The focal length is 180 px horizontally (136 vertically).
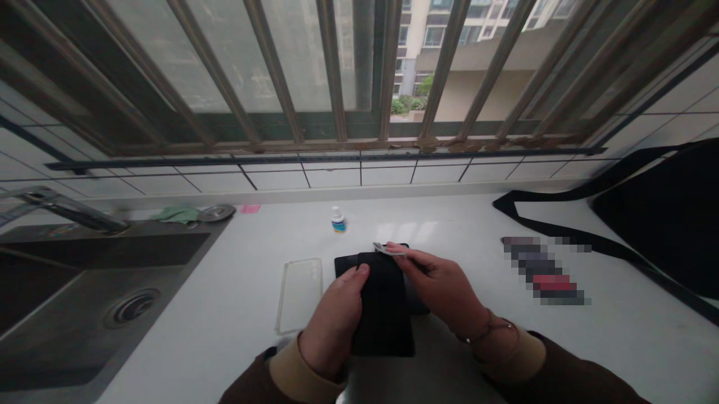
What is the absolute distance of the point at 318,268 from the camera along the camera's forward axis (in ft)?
1.214

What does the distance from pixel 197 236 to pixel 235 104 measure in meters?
0.404

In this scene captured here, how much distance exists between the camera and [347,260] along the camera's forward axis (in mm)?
380

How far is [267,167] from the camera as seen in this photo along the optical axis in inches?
17.80

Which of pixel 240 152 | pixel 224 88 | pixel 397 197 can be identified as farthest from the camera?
pixel 397 197

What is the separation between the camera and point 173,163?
1.400 feet

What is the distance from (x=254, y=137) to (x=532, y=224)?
2.418 ft

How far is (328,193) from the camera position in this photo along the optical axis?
529 millimetres

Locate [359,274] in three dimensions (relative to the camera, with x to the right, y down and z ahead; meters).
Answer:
(-0.009, 0.144, 0.272)

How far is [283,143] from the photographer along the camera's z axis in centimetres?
42.2

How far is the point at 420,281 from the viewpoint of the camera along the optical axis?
24.8cm

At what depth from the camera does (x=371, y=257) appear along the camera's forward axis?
31.5 centimetres

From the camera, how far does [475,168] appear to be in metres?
0.537

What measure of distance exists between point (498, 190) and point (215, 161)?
0.792 m

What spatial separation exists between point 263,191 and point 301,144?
0.701ft

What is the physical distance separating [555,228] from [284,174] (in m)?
0.712

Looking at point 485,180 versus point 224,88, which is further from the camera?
point 485,180

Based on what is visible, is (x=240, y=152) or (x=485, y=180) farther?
(x=485, y=180)

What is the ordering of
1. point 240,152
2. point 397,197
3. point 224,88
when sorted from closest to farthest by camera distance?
point 224,88 < point 240,152 < point 397,197

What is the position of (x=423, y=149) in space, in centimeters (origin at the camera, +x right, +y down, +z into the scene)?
(14.6, -17.8, 44.7)

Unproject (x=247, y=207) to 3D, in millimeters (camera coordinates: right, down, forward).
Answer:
(-336, 18, 515)

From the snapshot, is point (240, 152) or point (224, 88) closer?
point (224, 88)

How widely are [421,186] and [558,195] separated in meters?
0.459
